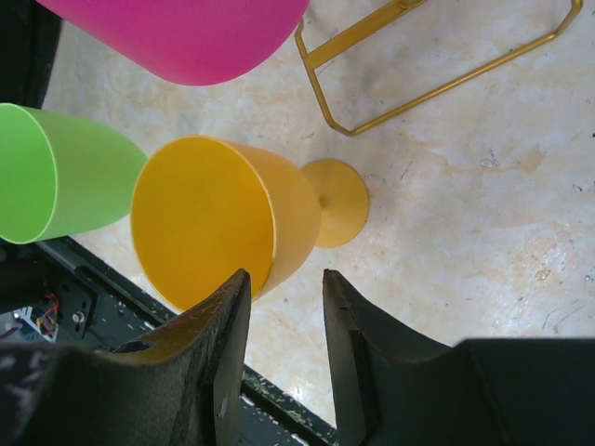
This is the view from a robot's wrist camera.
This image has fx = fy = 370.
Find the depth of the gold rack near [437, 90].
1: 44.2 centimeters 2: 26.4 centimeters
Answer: 2
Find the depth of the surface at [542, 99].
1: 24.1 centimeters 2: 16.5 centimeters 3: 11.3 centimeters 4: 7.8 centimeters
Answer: 1
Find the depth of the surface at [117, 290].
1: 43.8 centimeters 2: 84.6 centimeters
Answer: 1
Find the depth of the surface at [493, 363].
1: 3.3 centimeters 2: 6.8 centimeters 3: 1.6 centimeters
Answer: 1
